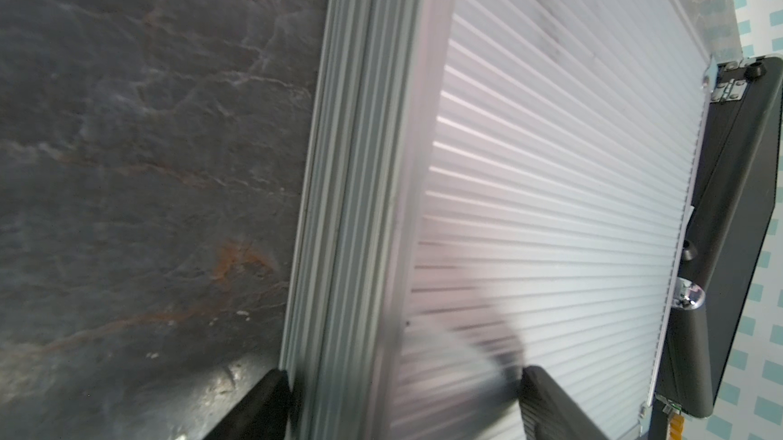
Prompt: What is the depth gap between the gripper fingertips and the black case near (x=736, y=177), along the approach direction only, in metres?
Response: 0.171

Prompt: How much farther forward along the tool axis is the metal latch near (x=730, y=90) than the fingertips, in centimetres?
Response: 25.9

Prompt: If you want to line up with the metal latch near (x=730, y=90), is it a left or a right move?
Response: right

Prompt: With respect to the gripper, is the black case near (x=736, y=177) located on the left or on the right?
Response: right

